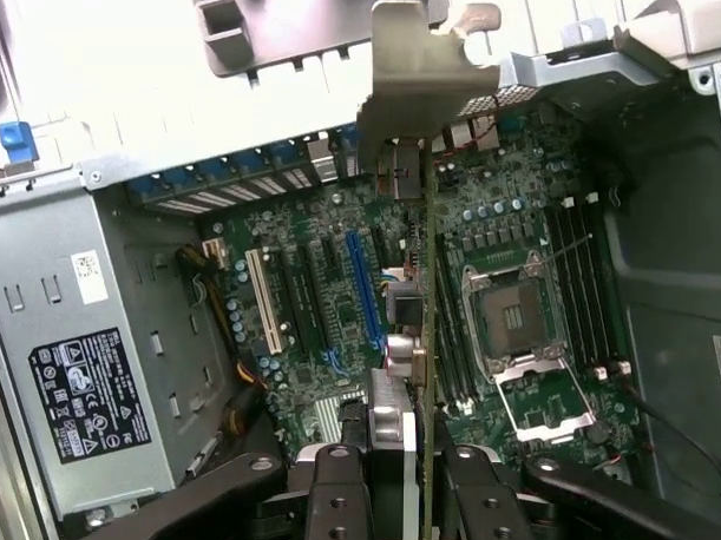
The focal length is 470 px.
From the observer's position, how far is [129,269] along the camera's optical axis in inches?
10.11

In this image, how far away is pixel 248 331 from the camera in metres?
0.39

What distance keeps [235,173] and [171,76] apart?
0.19 m

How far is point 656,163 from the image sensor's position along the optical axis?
1.000ft

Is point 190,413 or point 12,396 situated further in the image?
point 190,413

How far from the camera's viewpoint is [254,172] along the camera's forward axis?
0.27m

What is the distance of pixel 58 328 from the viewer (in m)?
0.24

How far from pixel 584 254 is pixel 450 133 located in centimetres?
15.1

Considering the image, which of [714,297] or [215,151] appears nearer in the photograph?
[215,151]

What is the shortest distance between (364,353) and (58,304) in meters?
0.22

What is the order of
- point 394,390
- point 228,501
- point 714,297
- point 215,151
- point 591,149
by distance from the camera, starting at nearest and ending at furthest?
point 228,501, point 394,390, point 215,151, point 714,297, point 591,149

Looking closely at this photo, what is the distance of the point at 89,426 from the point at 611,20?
490mm

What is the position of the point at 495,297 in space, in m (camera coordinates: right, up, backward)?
(0.112, -0.023, -0.386)

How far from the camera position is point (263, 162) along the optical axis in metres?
0.27

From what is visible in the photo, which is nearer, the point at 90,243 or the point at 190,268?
the point at 90,243

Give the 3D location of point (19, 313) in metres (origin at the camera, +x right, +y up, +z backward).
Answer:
(-0.178, -0.022, -0.240)

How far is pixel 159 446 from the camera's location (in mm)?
245

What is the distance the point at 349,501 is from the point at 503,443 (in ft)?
1.15

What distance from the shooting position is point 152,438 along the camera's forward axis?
0.24m

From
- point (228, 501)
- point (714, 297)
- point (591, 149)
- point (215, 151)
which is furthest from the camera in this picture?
point (591, 149)

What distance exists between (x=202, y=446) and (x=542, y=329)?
0.910 ft

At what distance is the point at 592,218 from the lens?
381mm

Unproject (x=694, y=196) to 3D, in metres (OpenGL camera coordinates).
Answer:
(0.199, 0.044, -0.273)
